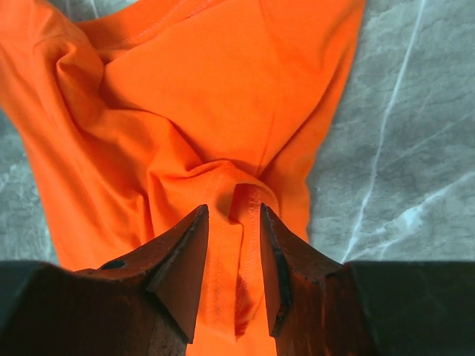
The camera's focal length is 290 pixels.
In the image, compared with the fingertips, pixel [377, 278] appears lower.
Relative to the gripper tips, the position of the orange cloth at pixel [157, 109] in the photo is higher.
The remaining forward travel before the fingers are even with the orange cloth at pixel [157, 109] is 6.1 cm.
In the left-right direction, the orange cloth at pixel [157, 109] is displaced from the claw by 4.7 cm left.
